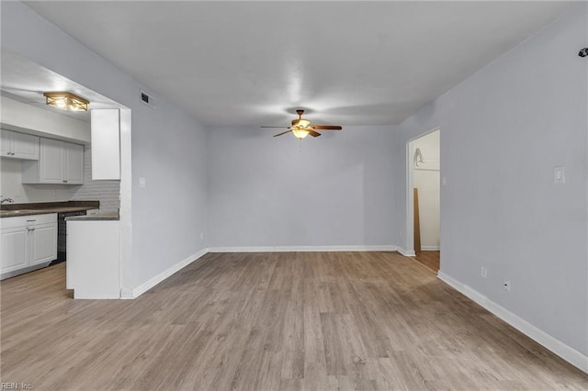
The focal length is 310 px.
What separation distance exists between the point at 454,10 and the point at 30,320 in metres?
4.63

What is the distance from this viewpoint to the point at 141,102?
12.8 ft

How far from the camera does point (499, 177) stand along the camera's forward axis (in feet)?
10.3

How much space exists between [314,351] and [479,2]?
9.30 feet

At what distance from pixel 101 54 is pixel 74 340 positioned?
264 centimetres

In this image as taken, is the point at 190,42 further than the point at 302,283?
No

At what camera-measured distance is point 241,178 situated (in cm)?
646

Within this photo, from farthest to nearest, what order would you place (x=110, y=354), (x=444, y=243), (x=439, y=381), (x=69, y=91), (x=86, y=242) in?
(x=444, y=243) > (x=86, y=242) > (x=69, y=91) > (x=110, y=354) > (x=439, y=381)

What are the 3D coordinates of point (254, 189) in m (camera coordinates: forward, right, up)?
(6.47, -0.83, 0.12)

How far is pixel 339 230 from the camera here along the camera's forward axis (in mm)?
6461

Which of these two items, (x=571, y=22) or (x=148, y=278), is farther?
(x=148, y=278)

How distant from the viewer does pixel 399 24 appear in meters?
2.48

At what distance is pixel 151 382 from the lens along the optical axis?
2.06 m

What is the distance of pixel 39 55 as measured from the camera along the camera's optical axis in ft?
7.88

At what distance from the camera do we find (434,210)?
6527mm

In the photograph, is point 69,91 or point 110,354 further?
point 69,91

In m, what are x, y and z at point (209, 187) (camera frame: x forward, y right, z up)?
(6.49, -1.77, 0.16)

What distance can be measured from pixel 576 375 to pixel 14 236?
21.3 ft

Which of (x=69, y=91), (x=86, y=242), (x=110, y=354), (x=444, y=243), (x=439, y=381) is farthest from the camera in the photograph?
(x=444, y=243)

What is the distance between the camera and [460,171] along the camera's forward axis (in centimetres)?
389

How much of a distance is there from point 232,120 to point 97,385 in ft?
15.5

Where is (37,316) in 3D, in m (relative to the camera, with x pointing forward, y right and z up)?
(3.18, -2.61, -1.23)

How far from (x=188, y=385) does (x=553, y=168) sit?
3125 millimetres
